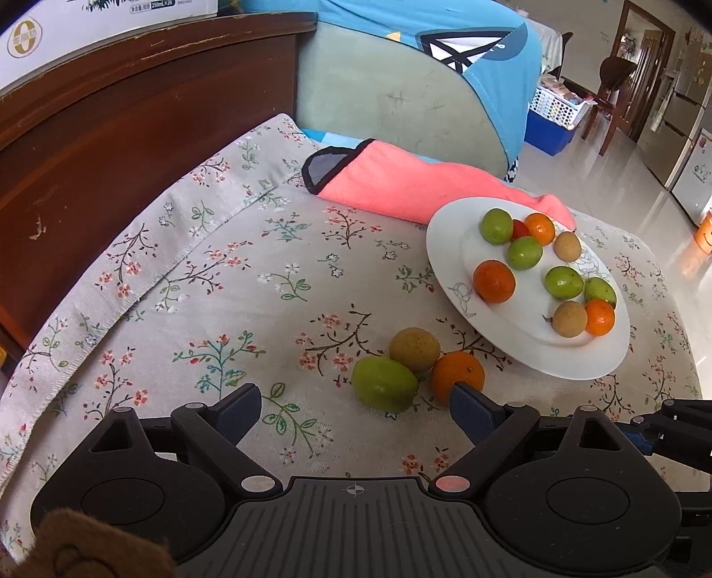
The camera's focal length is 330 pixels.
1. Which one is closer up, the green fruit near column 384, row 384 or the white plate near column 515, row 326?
the green fruit
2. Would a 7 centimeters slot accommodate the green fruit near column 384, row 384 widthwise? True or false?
true
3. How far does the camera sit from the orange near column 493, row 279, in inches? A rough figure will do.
8 inches
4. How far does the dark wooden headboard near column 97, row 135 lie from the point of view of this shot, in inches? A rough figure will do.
6 inches
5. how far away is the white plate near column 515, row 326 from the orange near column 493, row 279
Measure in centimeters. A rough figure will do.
4 centimeters
